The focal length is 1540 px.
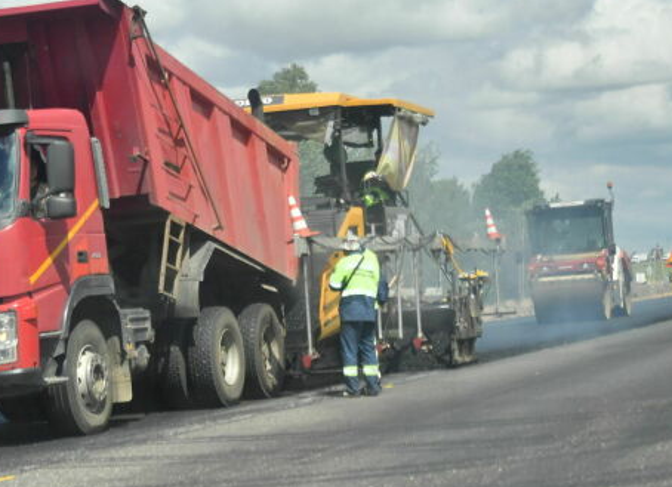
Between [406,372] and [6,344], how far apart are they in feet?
27.1

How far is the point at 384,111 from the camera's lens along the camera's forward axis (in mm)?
18778

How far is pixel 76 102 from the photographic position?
13.0m

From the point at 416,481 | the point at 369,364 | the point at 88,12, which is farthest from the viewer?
the point at 369,364

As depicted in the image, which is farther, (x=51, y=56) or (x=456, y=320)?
(x=456, y=320)

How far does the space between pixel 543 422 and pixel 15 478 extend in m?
4.14

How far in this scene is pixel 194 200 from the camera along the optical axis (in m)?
14.0

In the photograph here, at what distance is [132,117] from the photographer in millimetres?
12932

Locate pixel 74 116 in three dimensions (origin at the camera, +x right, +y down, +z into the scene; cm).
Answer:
(-213, -104, 1260)

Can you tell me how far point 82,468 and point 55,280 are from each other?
7.58ft

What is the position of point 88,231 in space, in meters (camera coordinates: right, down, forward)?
(-2.03, -0.10, 12.67)

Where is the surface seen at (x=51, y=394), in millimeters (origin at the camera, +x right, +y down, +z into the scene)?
(-2240, 1188, 12177)

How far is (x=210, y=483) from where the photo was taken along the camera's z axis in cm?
907

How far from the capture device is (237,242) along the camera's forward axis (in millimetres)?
15052

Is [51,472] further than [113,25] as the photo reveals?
No

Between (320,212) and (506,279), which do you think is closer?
(320,212)

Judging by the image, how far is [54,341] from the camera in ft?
39.4

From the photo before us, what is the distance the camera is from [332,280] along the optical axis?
50.7ft

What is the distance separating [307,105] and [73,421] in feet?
23.1

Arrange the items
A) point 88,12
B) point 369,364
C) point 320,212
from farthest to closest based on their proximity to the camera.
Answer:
point 320,212 → point 369,364 → point 88,12

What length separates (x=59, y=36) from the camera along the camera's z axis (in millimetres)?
12971

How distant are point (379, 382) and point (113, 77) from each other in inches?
174

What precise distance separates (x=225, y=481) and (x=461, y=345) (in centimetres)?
1058
